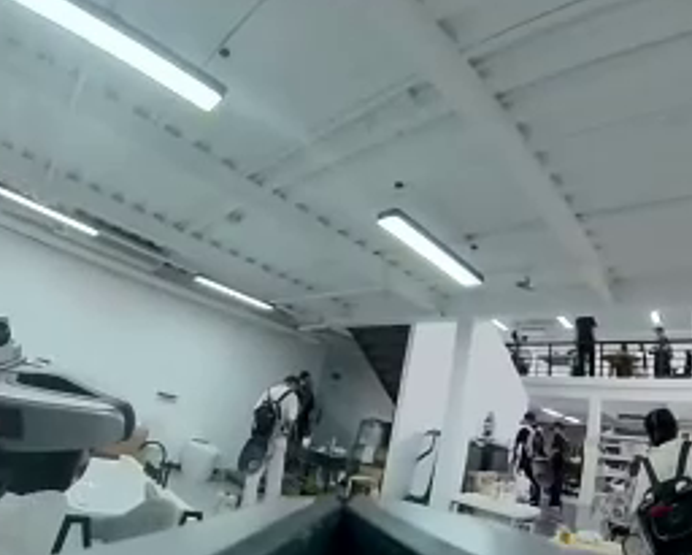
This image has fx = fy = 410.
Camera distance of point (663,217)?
2.33 m

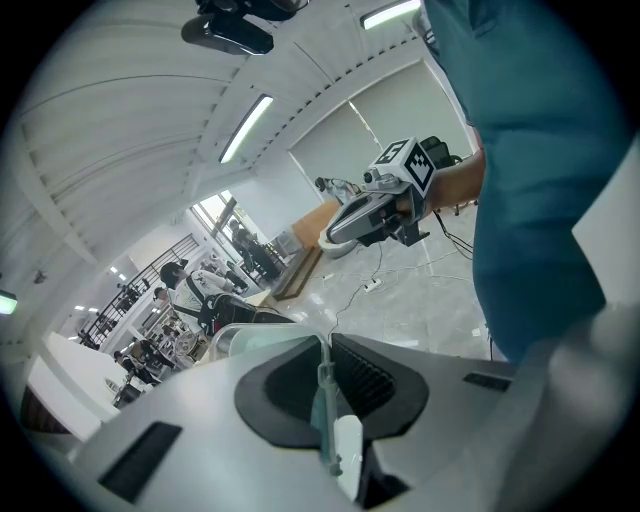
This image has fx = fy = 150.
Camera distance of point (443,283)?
1.22 m

